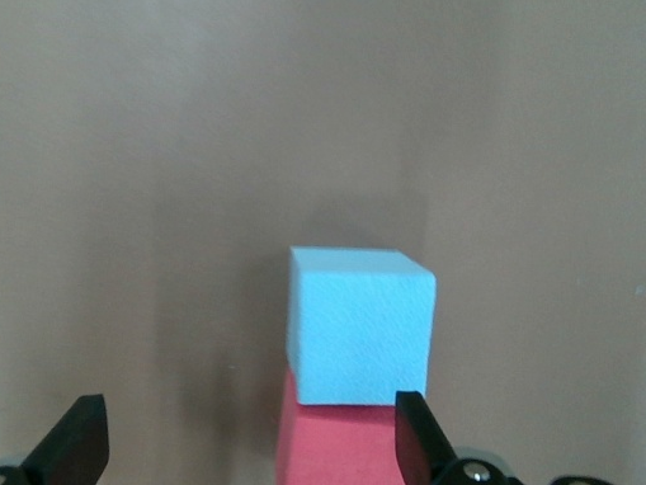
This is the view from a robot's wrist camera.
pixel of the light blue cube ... (358, 323)
